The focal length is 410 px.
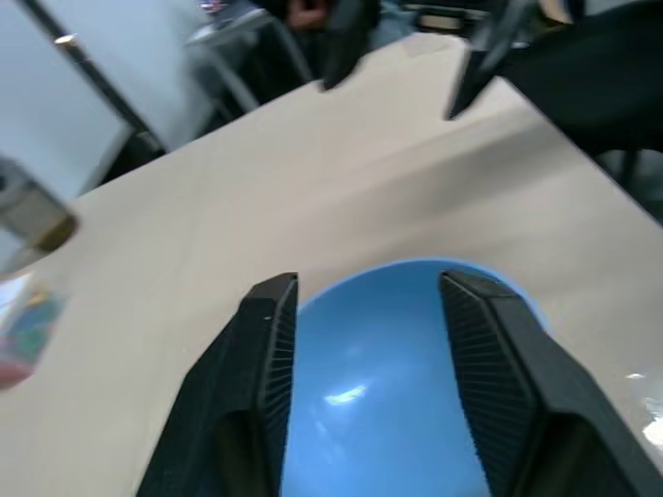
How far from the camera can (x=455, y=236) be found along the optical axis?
309 millimetres

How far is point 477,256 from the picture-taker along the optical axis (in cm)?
28.8

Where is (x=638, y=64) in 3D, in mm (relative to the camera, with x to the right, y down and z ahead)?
(668, -405, 877)

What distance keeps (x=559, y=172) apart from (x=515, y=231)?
67 mm

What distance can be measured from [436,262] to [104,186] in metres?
0.73

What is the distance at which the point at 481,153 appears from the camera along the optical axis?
1.177 ft

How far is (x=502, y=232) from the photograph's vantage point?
0.29 m

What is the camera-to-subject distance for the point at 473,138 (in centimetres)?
37.6

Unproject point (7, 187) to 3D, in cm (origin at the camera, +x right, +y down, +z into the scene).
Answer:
(-47.0, -9.0, 58.5)

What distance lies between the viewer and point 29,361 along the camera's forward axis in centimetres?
45.0

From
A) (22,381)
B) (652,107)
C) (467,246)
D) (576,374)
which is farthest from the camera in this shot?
(652,107)

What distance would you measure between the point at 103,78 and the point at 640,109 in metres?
1.11

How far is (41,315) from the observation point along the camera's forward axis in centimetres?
48.7

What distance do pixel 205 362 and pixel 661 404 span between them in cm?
22.3

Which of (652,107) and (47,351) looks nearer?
(47,351)

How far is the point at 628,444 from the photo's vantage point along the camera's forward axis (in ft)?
0.20

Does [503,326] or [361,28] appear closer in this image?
[503,326]

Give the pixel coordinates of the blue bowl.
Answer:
[399,405]
